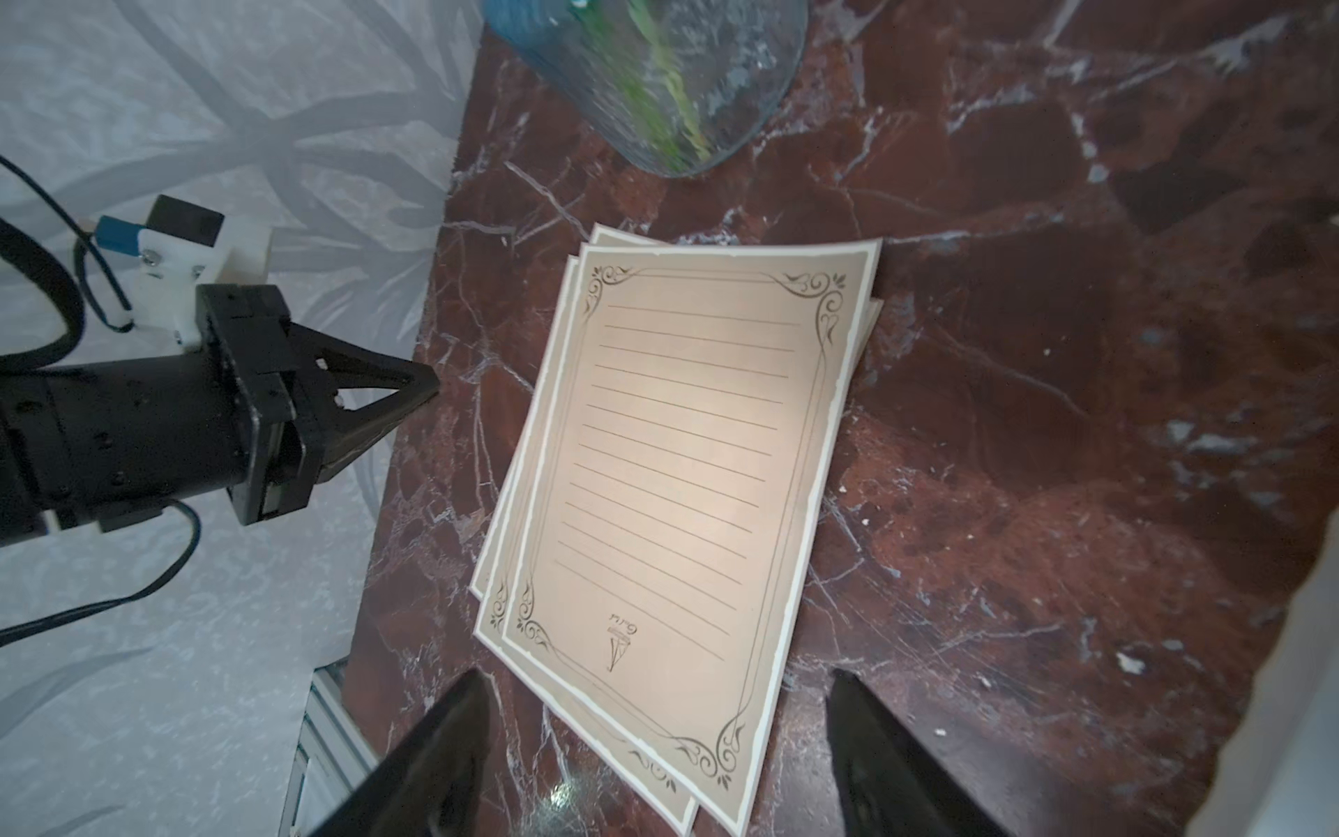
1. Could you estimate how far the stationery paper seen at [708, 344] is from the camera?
0.253 metres
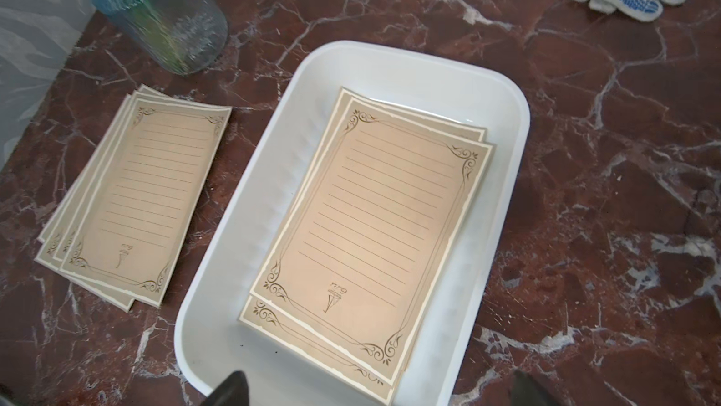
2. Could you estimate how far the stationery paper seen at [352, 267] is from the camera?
0.338 metres
